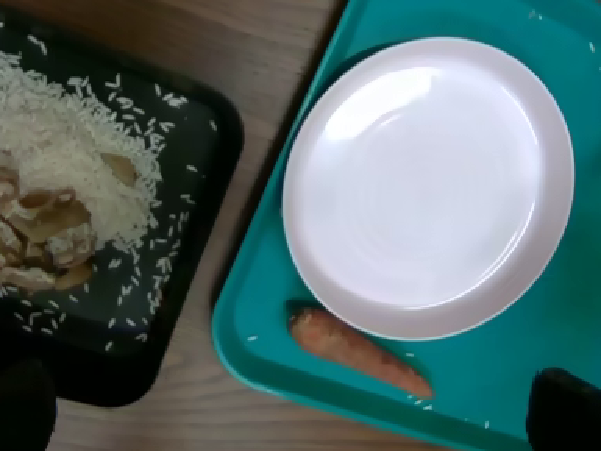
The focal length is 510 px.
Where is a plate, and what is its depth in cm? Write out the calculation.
Pixel: (428, 183)
Edges: (429, 38), (429, 339)
Span in the image = 339 - 38 = 301 px
True span ≈ 19.1 cm
Distance from the camera = focal length · true span / span in the image = 510 · 19.1 / 301 = 32.4 cm
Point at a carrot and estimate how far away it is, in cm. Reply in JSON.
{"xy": [359, 351], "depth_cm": 32.0}
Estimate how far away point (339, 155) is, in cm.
30.6
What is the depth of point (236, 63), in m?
0.289
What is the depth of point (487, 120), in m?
0.317
